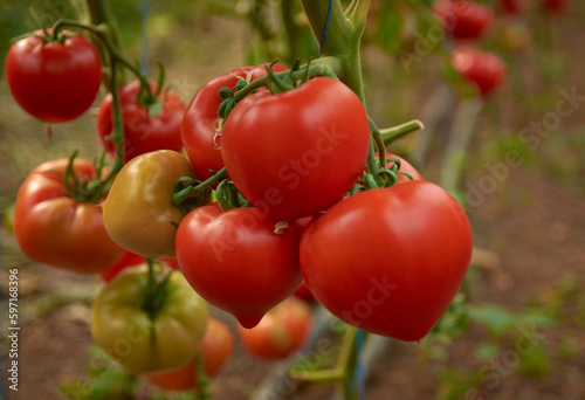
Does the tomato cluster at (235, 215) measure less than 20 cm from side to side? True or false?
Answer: false
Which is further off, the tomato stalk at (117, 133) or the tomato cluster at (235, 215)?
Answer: The tomato stalk, I'd say.
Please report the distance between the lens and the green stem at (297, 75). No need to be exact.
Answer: It's roughly 44 cm from the lens.
